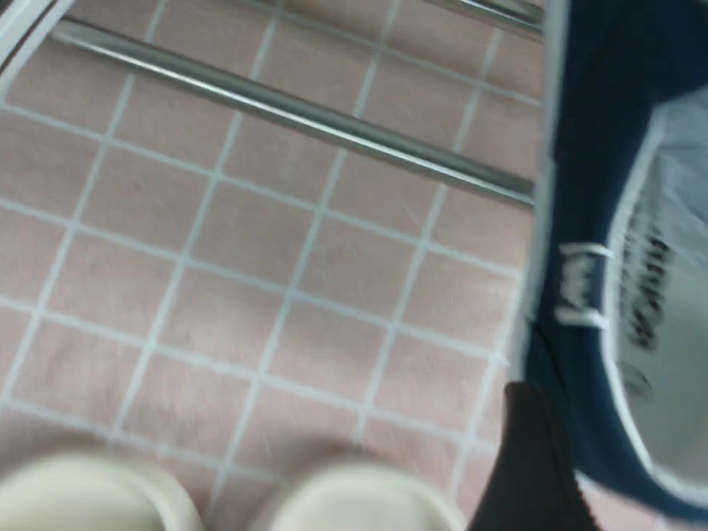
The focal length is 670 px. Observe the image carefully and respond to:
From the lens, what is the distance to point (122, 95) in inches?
11.91

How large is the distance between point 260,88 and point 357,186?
0.198 feet

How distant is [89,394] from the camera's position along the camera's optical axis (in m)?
0.29

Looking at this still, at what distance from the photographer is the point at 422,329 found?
0.29 m

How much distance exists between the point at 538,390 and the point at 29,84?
0.28m

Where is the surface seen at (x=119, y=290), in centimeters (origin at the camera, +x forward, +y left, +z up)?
(29.5, 10.0, -1.1)

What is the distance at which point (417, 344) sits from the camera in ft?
0.96

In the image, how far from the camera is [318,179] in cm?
29.8

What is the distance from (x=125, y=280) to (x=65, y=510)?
3.70 inches

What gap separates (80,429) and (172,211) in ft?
0.33

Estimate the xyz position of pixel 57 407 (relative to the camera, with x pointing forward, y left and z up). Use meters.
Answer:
(0.291, 0.124, -0.060)

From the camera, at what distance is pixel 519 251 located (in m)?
0.29

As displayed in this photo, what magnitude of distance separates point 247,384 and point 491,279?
0.380ft

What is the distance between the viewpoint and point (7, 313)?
11.61 inches

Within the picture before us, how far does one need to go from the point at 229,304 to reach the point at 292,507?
0.290 ft

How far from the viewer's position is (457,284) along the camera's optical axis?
294 mm

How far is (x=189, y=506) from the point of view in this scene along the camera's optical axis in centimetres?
28.1

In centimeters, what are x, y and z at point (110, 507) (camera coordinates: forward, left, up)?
(26.8, 9.5, -9.5)
